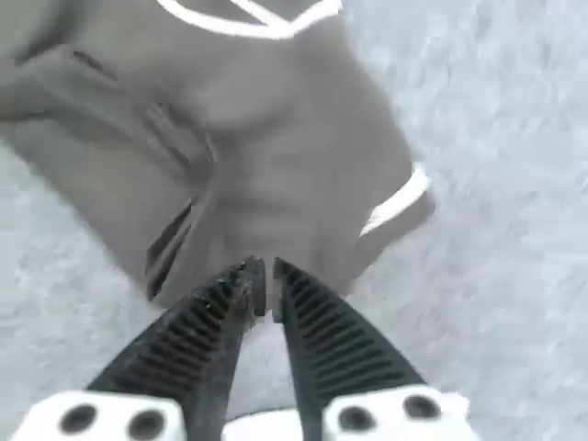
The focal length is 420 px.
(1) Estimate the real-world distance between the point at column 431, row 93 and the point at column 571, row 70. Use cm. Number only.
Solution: 7.0
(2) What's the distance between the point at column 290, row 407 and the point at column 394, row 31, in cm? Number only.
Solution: 20.4
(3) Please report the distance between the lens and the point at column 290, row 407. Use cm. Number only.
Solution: 24.2
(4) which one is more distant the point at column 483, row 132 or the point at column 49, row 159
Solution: point at column 483, row 132
